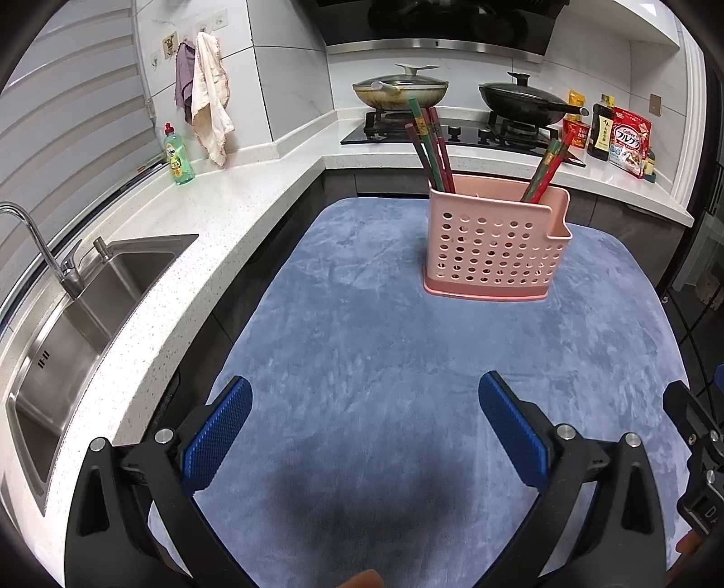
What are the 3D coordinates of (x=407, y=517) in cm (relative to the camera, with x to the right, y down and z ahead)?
(3.8, 19.3, 18.1)

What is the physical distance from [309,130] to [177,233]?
0.616 m

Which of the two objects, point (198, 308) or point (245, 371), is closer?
point (245, 371)

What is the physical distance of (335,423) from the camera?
0.829 feet

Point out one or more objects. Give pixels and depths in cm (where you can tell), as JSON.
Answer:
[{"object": "pink perforated plastic utensil holder", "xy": [492, 246], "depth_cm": 29.2}, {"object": "blue plush cloth", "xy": [362, 344], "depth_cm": 31.7}, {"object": "steel sink", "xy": [87, 312]}]

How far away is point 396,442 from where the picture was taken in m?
0.234

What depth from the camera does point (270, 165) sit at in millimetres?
669

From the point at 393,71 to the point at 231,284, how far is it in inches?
43.11

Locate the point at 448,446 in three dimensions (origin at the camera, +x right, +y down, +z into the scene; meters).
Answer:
(0.080, 0.143, 0.224)

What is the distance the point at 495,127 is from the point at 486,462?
3.398ft

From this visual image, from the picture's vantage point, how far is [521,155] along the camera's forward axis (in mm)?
613

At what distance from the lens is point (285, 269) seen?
0.431 m

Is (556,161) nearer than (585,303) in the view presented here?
Yes

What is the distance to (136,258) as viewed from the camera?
48.8 centimetres

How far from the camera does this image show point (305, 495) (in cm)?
20.2

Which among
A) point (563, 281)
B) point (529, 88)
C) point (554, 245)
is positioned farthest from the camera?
point (529, 88)

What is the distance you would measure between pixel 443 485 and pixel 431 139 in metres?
0.321

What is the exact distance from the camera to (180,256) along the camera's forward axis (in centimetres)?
39.6
